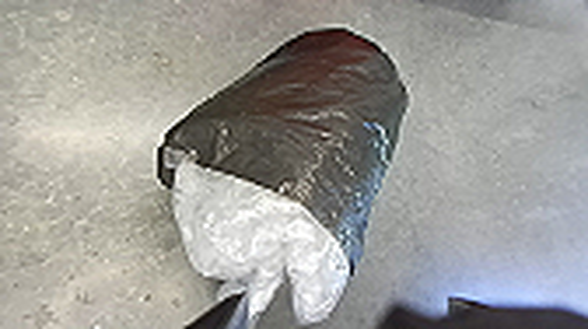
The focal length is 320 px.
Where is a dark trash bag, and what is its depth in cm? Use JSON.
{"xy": [292, 131], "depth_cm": 33.4}
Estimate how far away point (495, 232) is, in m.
0.774
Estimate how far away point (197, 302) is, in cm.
48.5
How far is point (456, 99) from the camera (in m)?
0.842
